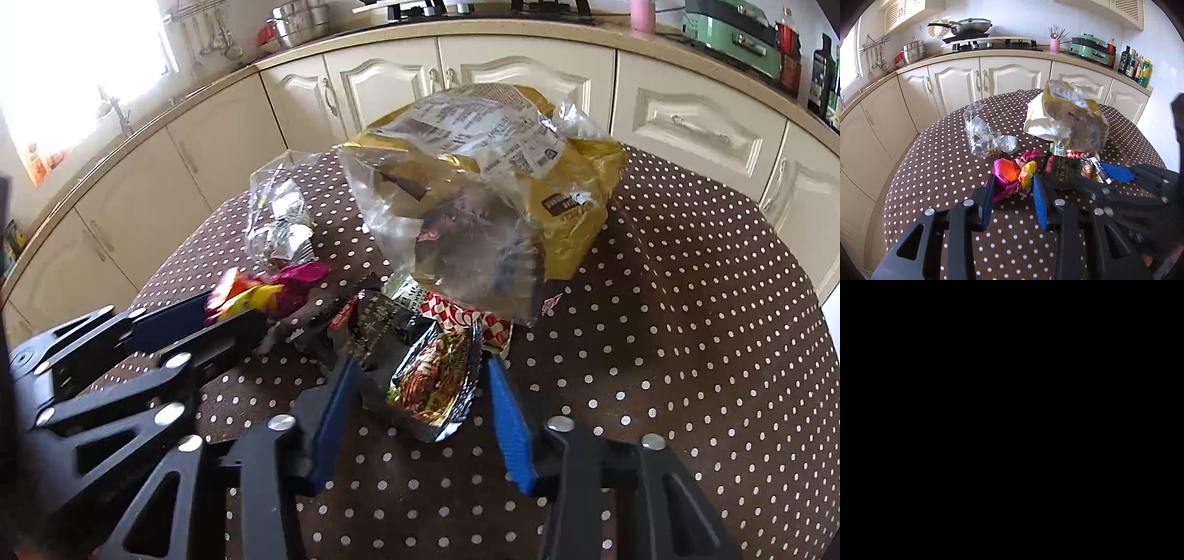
how far the pink cup at (1054, 44) from the green appliance at (1089, 48)
No need to be exact. Answer in a sentence.
It comes to 13 inches.
How far away from the viewer does the pink cup at (1054, 44) sit? No need to be exact. Answer in a sentence.
It's 31 inches away.
Find the real distance, not the image one, between the point at (1052, 158) and the brown dotted table at (936, 172). No need to be exact. Answer in a sentence.
The distance is about 6 inches.
Pick the farther one: the brown dotted table at (936, 172) or the green appliance at (1089, 48). Answer in a sentence.
I think the green appliance.
Does the point at (1059, 189) or the point at (931, 106) sit farther from the camera? Tell me briefly.
Looks like the point at (931, 106).
